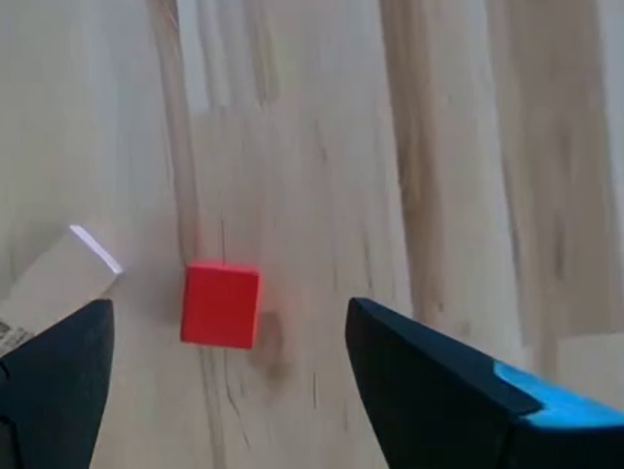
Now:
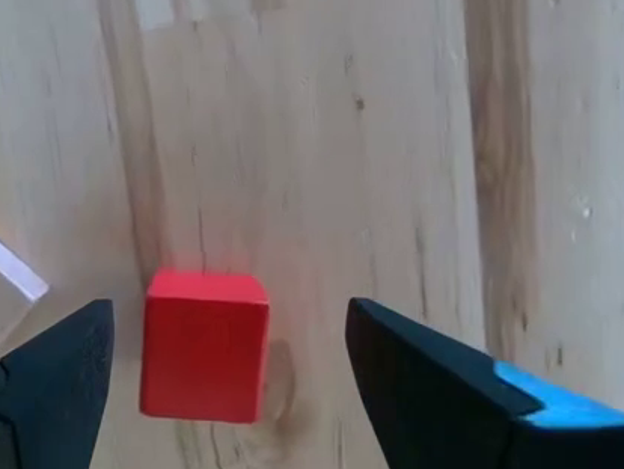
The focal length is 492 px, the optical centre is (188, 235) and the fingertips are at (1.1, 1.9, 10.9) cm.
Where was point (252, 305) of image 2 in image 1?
[250, 274]
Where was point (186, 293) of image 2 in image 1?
[211, 272]
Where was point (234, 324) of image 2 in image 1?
[241, 292]
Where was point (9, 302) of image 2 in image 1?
[101, 274]
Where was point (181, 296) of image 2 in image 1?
[208, 274]
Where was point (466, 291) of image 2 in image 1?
[398, 284]
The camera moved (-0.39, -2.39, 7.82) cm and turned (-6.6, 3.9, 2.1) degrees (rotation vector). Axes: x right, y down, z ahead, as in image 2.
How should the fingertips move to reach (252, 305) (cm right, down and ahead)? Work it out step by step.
In image 1: (250, 274)
Lens distortion: small
With the camera's turn undone = (250, 274) rotated by (6.6, -3.9, -2.1) degrees = (216, 215)
Parallax in y = 215 - 305 = -90 px
Pixels from centre = 215 - 235 = -20 px
Depth = (focal length × move down - pixels from centre × move ahead) / parallax = (492 × (-2.39) - (-20) × 7.82) / (-90) = (-1175.88 - (-156.4)) / (-90) = -1019.48 / (-90) = 11.3 cm
Right of the camera = (x - centre x) × depth / focal length = (252 - 188) × 11.3 / 492 = 1.5 cm
Down from the camera = (y - centre y) × depth / focal length = (305 - 235) × 11.3 / 492 = 1.6 cm
Offset = (right, down, depth) - fingertips = (1.5, 1.6, 11.3) - (1.1, 1.9, 10.9) = (0.4, -0.3, 0.4) cm
Is that point where the fingertips would close? yes
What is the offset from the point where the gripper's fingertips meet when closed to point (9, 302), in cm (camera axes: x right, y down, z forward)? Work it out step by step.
In image 1: (101, 274)
Lens distortion: small
With the camera's turn undone = (101, 274) rotated by (6.6, -3.9, -2.1) degrees = (67, 221)
Parallax in y = 221 - 302 = -81 px
Pixels from centre = 221 - 235 = -14 px
Depth = (focal length × move down - pixels from centre × move ahead) / parallax = (492 × (-2.39) - (-14) × 7.82) / (-81) = (-1175.88 - (-109.48)) / (-81) = -1066.4 / (-81) = 13.2 cm
Right of the camera = (x - centre x) × depth / focal length = (9 - 188) × 13.2 / 492 = -4.8 cm
Down from the camera = (y - centre y) × depth / focal length = (302 - 235) × 13.2 / 492 = 1.8 cm
Offset = (right, down, depth) - fingertips = (-4.8, 1.8, 13.2) - (1.1, 1.9, 10.9) = (-5.9, -0.1, 2.3) cm
Is that point where the fingertips would close? no
